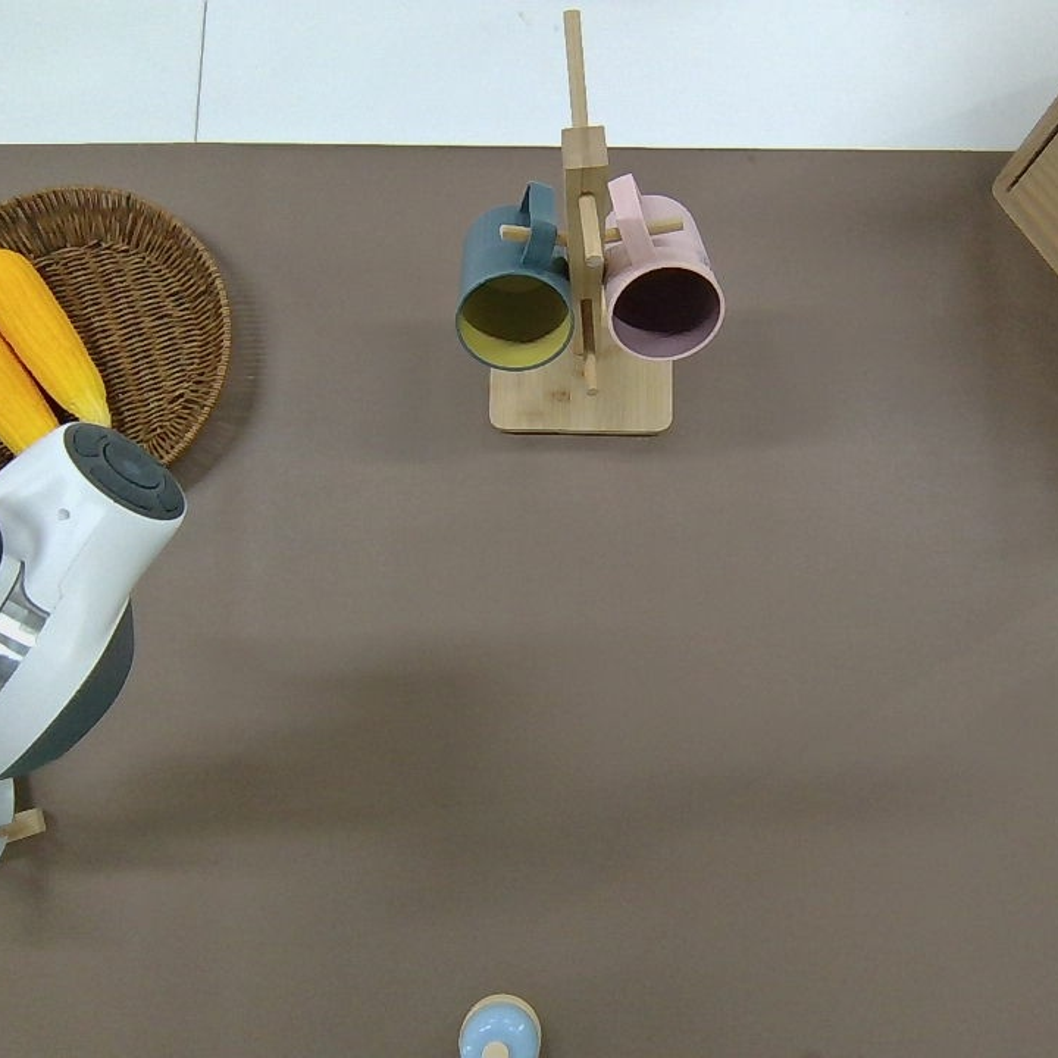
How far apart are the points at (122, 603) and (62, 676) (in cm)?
5.6
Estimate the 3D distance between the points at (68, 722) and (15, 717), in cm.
2.3
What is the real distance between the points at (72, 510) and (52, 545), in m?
0.019
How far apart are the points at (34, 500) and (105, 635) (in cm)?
7.5
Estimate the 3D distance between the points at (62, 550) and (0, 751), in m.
0.094
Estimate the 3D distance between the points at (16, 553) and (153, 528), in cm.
6.3
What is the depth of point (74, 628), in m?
0.473
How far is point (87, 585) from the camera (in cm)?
48.4
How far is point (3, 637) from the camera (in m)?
0.449
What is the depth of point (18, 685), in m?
0.451
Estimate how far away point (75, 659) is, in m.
0.470
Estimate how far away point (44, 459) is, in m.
0.497
